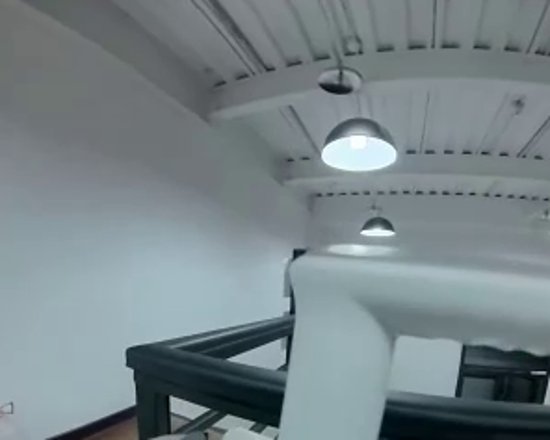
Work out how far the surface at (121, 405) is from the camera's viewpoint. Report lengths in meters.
1.6
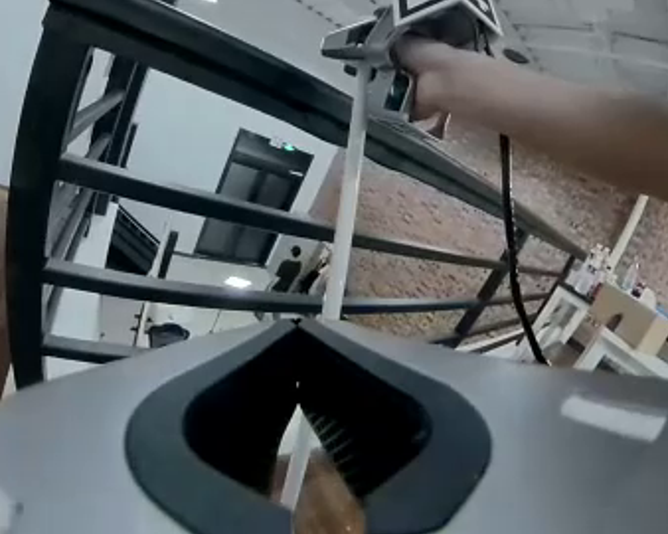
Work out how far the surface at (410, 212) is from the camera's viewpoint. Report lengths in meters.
5.3
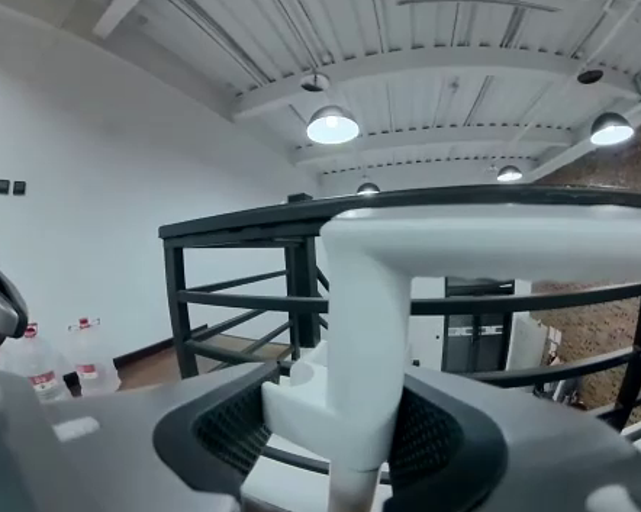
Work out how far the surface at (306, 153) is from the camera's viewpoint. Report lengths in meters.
4.3
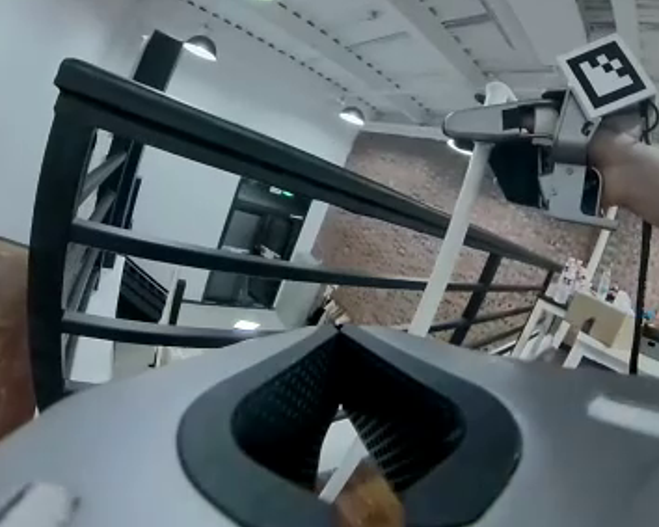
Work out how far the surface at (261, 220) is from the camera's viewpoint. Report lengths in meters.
6.7
